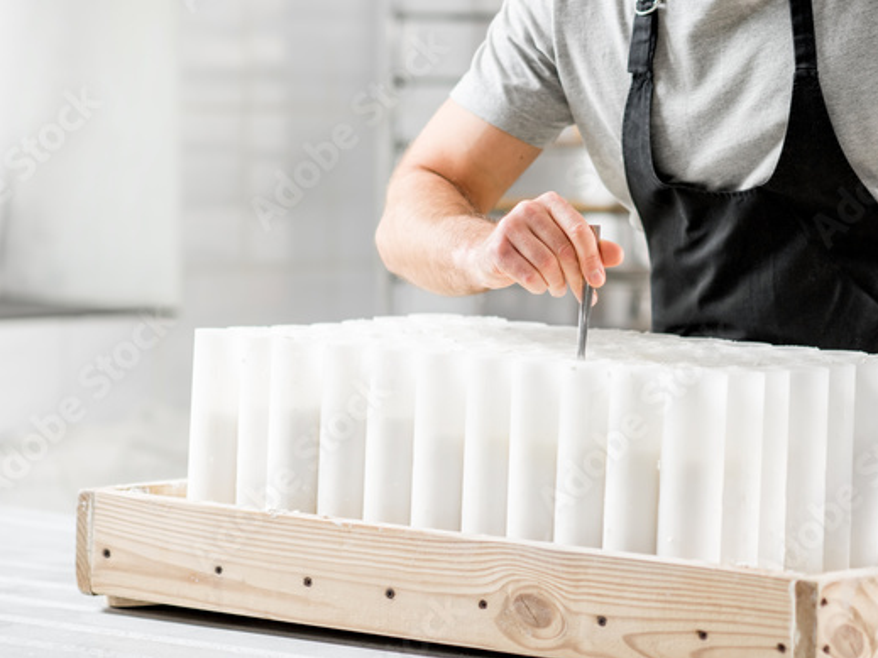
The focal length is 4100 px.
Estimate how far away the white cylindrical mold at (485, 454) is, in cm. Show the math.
Endpoints: (489, 349), (482, 534)
Actual span: about 15.5 cm
Span in pixels = sqrt((489 - 482)^2 + (534 - 349)^2) = 185 px
Depth = focal length * actual span / span in pixels = 4100 * 15.5 / 185 = 343.5 cm
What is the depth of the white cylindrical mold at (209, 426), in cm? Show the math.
Endpoints: (216, 328), (210, 501)
Actual span: about 15.1 cm
Span in pixels = sqrt((216 - 210)^2 + (501 - 328)^2) = 173 px
Depth = focal length * actual span / span in pixels = 4100 * 15.1 / 173 = 357.9 cm
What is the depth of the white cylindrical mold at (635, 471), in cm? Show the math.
Endpoints: (637, 364), (629, 552)
Actual span: about 15.4 cm
Span in pixels = sqrt((637 - 629)^2 + (552 - 364)^2) = 188 px
Depth = focal length * actual span / span in pixels = 4100 * 15.4 / 188 = 335.9 cm
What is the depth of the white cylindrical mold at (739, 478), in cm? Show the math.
Endpoints: (745, 366), (739, 565)
Actual span: about 16.2 cm
Span in pixels = sqrt((745 - 739)^2 + (565 - 366)^2) = 199 px
Depth = focal length * actual span / span in pixels = 4100 * 16.2 / 199 = 333.8 cm
